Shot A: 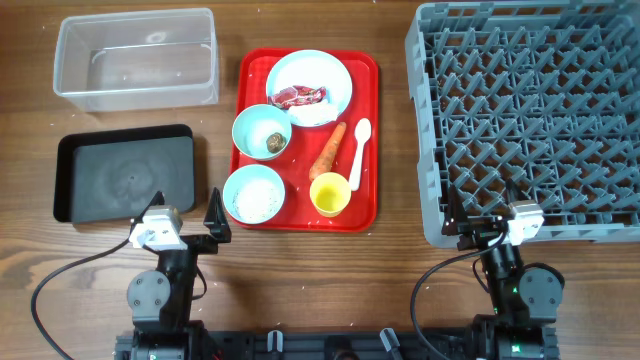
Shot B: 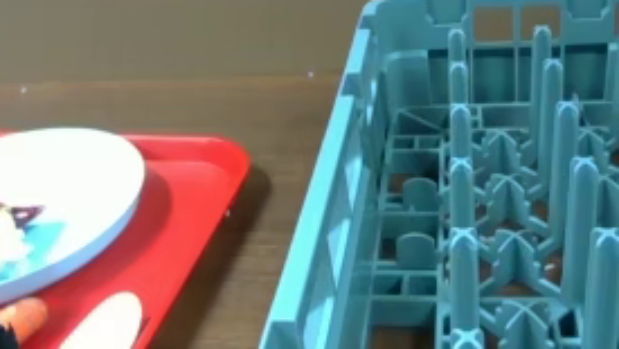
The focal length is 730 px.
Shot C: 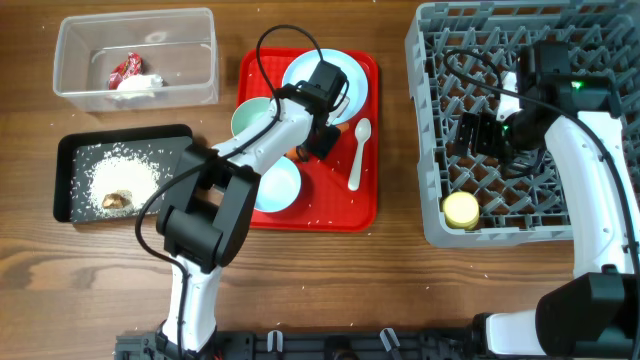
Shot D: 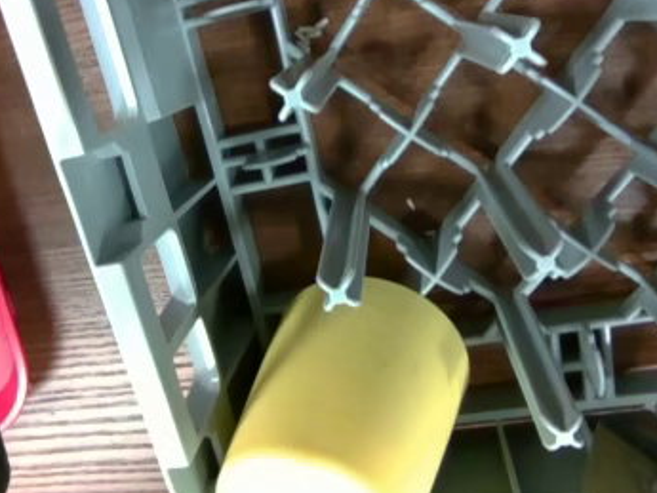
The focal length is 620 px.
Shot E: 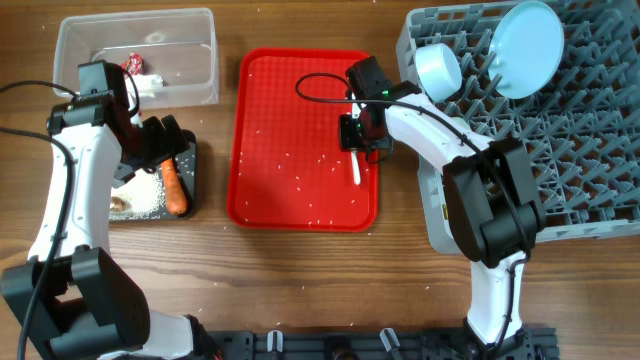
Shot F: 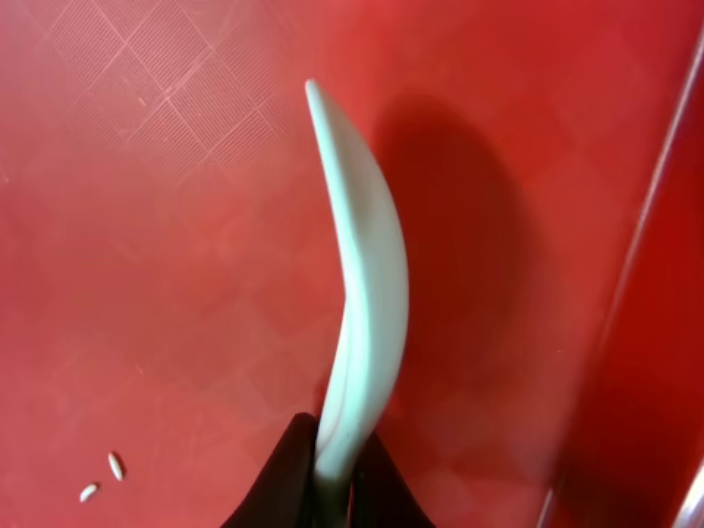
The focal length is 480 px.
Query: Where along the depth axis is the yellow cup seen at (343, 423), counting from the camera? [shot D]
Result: Around 0.180 m.
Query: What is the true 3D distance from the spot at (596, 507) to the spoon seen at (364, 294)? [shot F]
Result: It's about 0.055 m.
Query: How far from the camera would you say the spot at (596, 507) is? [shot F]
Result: It's 0.084 m away.
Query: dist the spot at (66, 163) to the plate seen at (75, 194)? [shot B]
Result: About 0.041 m.
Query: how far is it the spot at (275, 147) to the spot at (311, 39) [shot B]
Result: I'd say 0.121 m.
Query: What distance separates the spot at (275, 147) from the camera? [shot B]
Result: Somewhere near 0.530 m.
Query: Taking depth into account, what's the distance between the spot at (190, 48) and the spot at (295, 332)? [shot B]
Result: About 0.437 m.
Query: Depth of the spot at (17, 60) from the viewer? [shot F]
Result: It's about 0.091 m away.
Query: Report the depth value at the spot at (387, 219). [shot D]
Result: I'd estimate 0.243 m.
